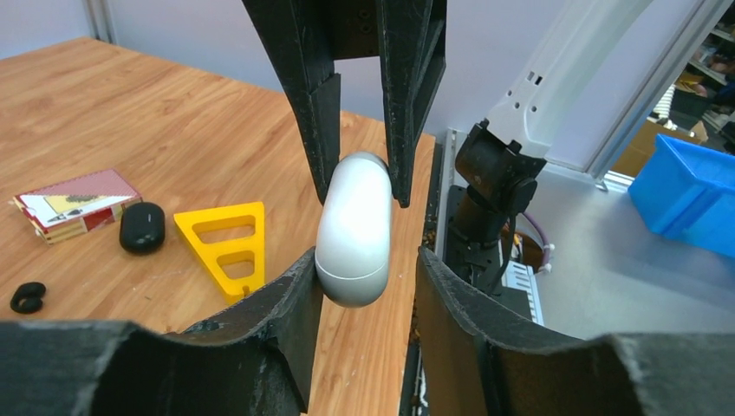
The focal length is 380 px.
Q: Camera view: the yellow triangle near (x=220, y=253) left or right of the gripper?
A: left
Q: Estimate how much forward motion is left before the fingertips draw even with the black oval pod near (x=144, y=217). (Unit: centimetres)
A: roughly 15.0 centimetres
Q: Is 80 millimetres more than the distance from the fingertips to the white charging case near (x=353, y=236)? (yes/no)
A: yes
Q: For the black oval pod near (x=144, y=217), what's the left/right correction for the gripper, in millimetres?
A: 231 millimetres to the left
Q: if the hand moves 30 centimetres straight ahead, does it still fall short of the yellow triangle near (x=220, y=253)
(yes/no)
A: no
